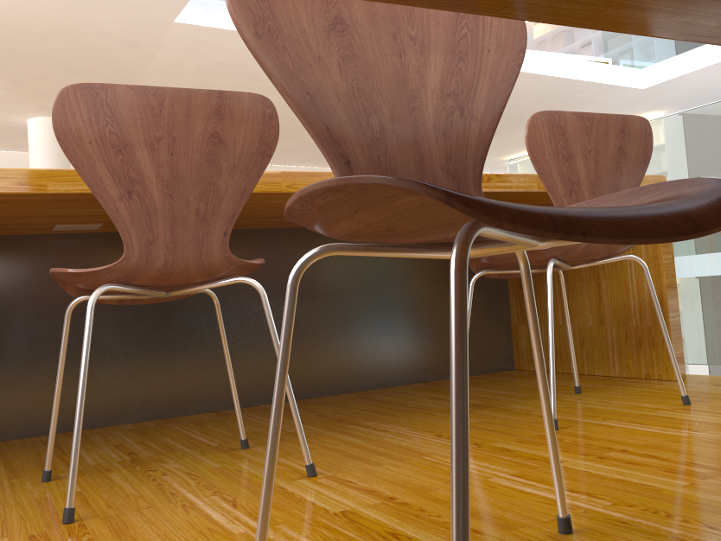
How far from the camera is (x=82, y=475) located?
1532 mm

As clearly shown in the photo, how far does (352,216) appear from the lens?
24.6 inches

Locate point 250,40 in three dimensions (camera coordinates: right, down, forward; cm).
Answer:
(-11, -24, 78)

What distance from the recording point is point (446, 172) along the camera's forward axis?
0.86 metres

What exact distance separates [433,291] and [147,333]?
1011mm

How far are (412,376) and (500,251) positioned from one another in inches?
79.3

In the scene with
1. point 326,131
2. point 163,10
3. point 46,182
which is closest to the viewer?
point 326,131

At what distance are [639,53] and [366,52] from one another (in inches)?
332

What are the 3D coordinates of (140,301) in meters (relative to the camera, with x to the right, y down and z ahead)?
(-0.46, 0.06, 1.60)

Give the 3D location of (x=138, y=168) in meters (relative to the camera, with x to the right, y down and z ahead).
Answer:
(-0.37, -0.17, 1.28)

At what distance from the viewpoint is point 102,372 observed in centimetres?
220

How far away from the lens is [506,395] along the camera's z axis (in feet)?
7.27

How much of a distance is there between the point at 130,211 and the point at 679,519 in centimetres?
94

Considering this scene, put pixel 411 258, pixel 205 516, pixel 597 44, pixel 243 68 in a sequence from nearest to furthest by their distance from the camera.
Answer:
pixel 205 516 < pixel 411 258 < pixel 243 68 < pixel 597 44

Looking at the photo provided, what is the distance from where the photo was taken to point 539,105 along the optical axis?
8.86 m

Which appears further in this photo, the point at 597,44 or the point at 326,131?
the point at 597,44

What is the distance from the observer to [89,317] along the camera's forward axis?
1243 millimetres

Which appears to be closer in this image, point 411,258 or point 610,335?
point 610,335

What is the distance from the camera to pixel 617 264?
240 cm

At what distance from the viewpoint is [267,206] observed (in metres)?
1.93

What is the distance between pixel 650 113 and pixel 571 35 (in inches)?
89.1

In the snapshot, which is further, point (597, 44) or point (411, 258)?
point (597, 44)

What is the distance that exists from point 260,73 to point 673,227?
24.4 ft
